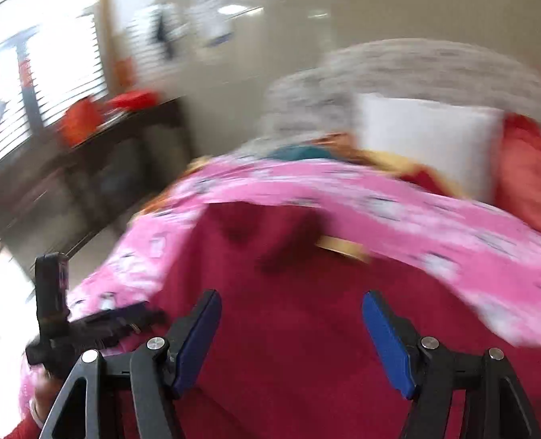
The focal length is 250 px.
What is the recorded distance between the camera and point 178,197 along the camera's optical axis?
558 millimetres

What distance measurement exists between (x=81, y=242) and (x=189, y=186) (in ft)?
6.344

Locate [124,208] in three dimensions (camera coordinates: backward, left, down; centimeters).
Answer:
(-221.3, 149.9, -12.1)

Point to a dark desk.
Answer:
(118,154)

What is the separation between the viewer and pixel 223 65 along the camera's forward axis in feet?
4.043

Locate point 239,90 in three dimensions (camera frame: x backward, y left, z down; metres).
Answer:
(-1.280, 0.188, -0.742)

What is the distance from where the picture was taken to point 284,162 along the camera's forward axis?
22.75 inches

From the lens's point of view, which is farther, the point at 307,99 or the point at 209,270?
the point at 307,99

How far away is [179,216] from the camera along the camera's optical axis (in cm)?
44.2

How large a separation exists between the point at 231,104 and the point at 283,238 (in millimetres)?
1330

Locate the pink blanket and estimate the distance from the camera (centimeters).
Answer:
[446,226], 29.6 centimeters

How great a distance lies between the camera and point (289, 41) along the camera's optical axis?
37.86 inches

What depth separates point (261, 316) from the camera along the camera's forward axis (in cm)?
23.0

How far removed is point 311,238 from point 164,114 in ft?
5.358

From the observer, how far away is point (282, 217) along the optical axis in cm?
30.2

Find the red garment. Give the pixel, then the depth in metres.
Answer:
[306,346], 0.201 metres

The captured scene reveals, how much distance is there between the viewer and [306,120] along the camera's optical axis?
0.804 m

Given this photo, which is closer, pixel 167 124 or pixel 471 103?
pixel 471 103

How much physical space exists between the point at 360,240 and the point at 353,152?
0.401m

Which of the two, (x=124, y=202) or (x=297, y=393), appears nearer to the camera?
(x=297, y=393)
